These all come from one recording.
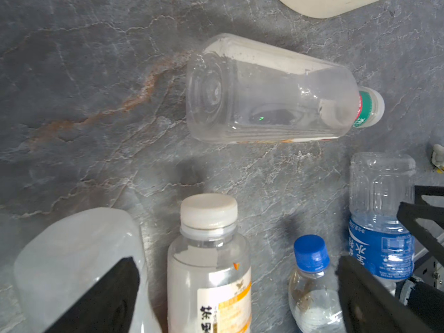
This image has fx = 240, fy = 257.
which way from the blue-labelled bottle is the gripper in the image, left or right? Left
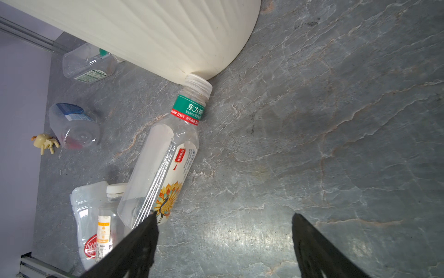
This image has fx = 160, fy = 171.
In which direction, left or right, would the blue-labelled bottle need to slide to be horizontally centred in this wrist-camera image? Right
